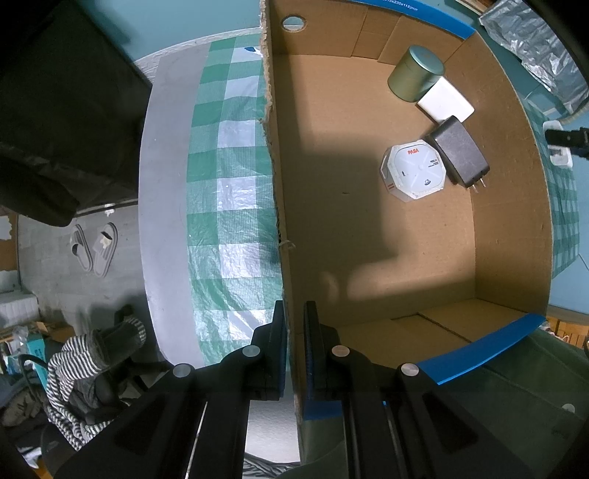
### In this picture, how far from the camera is the spot at [275, 372]?
7.5 cm

### What depth does the camera see the spot at [149, 330] at?
86.2 cm

### distance from the spot at [237, 379] to the spot at [275, 372]?
1.5 cm

### depth from camera for the spot at [414, 205]
19.7 cm

### How far apart, point to point, are the spot at [479, 221] and the spot at [102, 240]?
131.1 cm

### how far past the spot at [145, 242] is the spot at [102, 240], depth-wise
63.2 cm

